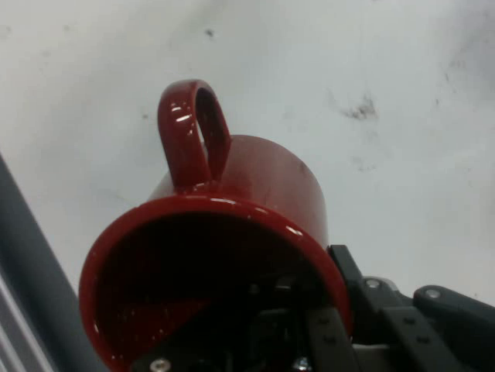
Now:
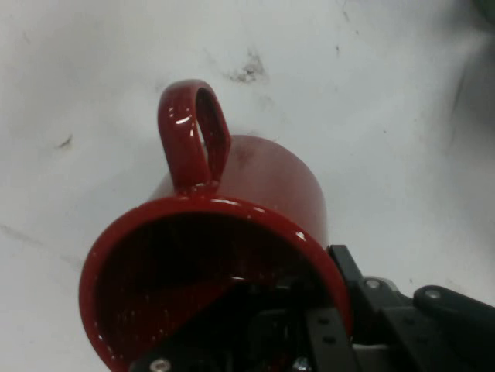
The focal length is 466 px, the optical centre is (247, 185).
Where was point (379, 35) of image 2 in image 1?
[473, 95]
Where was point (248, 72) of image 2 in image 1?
[361, 111]
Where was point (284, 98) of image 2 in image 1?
[388, 135]
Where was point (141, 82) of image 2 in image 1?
[273, 110]
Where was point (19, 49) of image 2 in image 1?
[181, 75]
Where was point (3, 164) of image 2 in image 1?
[151, 161]
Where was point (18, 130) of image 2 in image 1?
hidden
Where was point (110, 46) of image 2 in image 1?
[253, 80]
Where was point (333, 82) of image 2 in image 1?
[431, 127]
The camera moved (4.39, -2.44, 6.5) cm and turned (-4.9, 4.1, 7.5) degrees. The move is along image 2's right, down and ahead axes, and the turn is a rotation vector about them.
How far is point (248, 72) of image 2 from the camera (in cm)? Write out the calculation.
In image 1: (361, 111)
Lens distortion: small
Corrected for the turn = (361, 111) rotated by (4.9, -4.1, -7.5) degrees = (315, 59)
Parallax in x = 315 - 248 = 67 px
Pixels from centre = 315 - 247 = 68 px
Depth = (focal length * move right - pixels from centre * move ahead) / parallax = (466 * 4.39 - 68 * 6.5) / 67 = (2045.74 - 442) / 67 = 1603.74 / 67 = 23.9 cm
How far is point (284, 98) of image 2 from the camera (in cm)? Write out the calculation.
In image 1: (388, 135)
Lens distortion: small
Corrected for the turn = (388, 135) rotated by (4.9, -4.1, -7.5) degrees = (344, 80)
Parallax in x = 344 - 284 = 60 px
Pixels from centre = 344 - 247 = 97 px
Depth = (focal length * move right - pixels from centre * move ahead) / parallax = (466 * 4.39 - 97 * 6.5) / 60 = (2045.74 - 630.5) / 60 = 1415.24 / 60 = 23.6 cm
